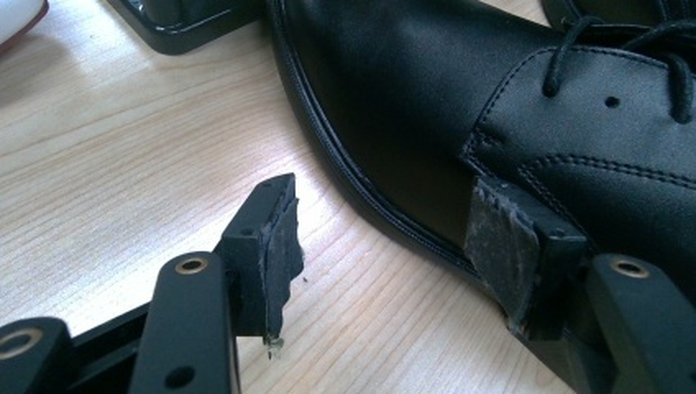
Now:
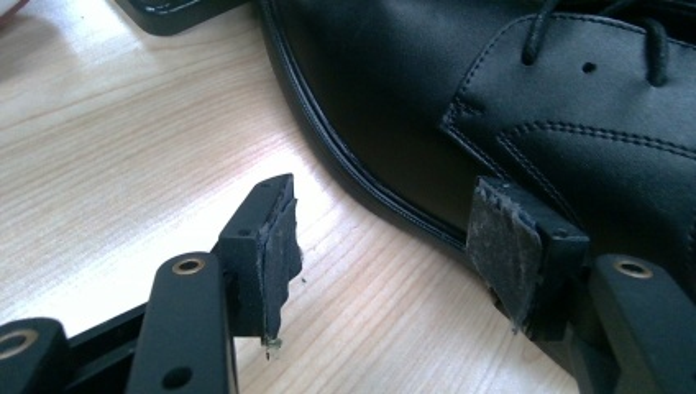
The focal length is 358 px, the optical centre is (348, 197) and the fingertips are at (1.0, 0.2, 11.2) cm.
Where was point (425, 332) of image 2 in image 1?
[442, 354]
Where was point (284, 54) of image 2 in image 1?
[297, 76]
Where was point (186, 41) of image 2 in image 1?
[196, 60]
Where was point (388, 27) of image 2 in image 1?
[404, 52]
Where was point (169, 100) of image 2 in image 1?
[180, 121]
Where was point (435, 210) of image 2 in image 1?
[450, 236]
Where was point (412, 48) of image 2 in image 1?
[430, 75]
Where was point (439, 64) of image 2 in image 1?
[458, 93]
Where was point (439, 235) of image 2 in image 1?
[454, 261]
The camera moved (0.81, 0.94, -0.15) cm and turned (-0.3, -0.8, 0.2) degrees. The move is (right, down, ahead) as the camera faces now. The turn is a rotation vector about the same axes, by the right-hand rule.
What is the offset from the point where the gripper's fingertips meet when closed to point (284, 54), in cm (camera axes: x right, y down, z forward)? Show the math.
Match in image 1: (297, 76)
Lens distortion: small
Without the rotation = (297, 76) rotated by (0.3, 0.8, -0.2) degrees = (302, 74)
Parallax in y = 74 - 54 = 20 px
Pixels from centre = 74 - 197 = -123 px
Depth = (focal length * move down - pixels from centre * move ahead) / parallax = (358 * 0.94 - (-123) * (-0.15)) / 20 = (336.52 - 18.45) / 20 = 318.07 / 20 = 15.9 cm
Right of the camera = (x - centre x) * depth / focal length = (284 - 348) * 15.9 / 358 = -2.8 cm
Down from the camera = (y - centre y) * depth / focal length = (54 - 197) * 15.9 / 358 = -6.4 cm
Offset = (right, down, depth) - fingertips = (-2.8, -6.4, 15.9) - (1.0, 0.2, 11.2) = (-3.8, -6.6, 4.7) cm
Would the fingertips close on that exact spot? no
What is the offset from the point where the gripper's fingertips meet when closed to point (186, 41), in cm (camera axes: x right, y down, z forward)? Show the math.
Match in image 1: (196, 60)
Lens distortion: small
Without the rotation = (196, 60) rotated by (0.3, 0.8, -0.2) degrees = (201, 59)
Parallax in y = 59 - 41 = 18 px
Pixels from centre = 59 - 197 = -138 px
Depth = (focal length * move down - pixels from centre * move ahead) / parallax = (358 * 0.94 - (-138) * (-0.15)) / 18 = (336.52 - 20.7) / 18 = 315.82 / 18 = 17.5 cm
Right of the camera = (x - centre x) * depth / focal length = (186 - 348) * 17.5 / 358 = -7.9 cm
Down from the camera = (y - centre y) * depth / focal length = (41 - 197) * 17.5 / 358 = -7.6 cm
Offset = (right, down, depth) - fingertips = (-7.9, -7.6, 17.5) - (1.0, 0.2, 11.2) = (-8.9, -7.8, 6.3) cm
Would the fingertips close on that exact spot? no
